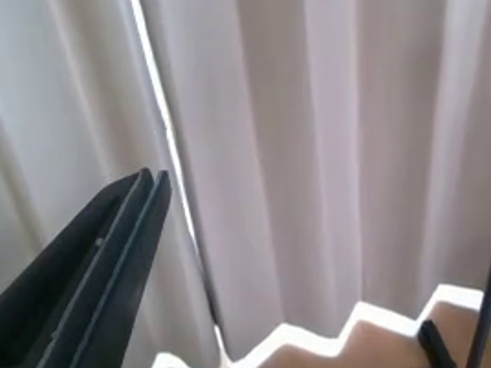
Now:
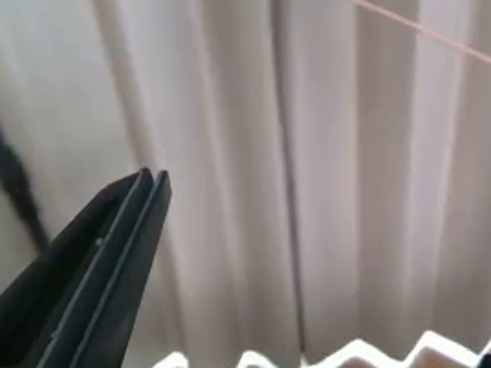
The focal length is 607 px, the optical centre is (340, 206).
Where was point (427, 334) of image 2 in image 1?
[359, 306]
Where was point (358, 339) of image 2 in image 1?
[284, 324]
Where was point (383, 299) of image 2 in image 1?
[305, 275]
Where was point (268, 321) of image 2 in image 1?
[178, 317]
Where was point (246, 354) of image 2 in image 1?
[159, 357]
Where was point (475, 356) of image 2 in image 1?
[413, 323]
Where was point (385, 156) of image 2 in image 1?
[282, 97]
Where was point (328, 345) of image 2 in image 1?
[251, 335]
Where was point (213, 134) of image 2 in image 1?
[72, 86]
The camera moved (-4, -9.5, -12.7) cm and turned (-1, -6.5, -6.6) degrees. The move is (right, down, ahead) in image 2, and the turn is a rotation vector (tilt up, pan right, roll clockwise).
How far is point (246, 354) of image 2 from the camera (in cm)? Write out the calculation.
In image 1: (159, 357)
Lens distortion: small
With the camera's turn undone = (159, 357) rotated by (1, 6.5, 6.6) degrees = (217, 325)
Shift in x = 217 - 246 = -29 px
Pixels from centre = 217 - 340 = -123 px
Depth = (focal length × move right - pixels from centre × move ahead) / shift = (607 × (-4) - (-123) × (-12.7)) / (-29) = (-2428 - 1562.1) / (-29) = -3990.1 / (-29) = 137.6 cm
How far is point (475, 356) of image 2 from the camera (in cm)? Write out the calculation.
In image 1: (413, 323)
Lens distortion: small
With the camera's turn undone = (413, 323) rotated by (1, 6.5, 6.6) degrees = (470, 326)
Shift in y = 326 - 356 = -30 px
Pixels from centre = 326 - 206 = 120 px
Depth = (focal length × move down - pixels from centre × move ahead) / shift = (607 × (-9.5) - 120 × (-12.7)) / (-30) = (-5766.5 - (-1524)) / (-30) = -4242.5 / (-30) = 141.4 cm
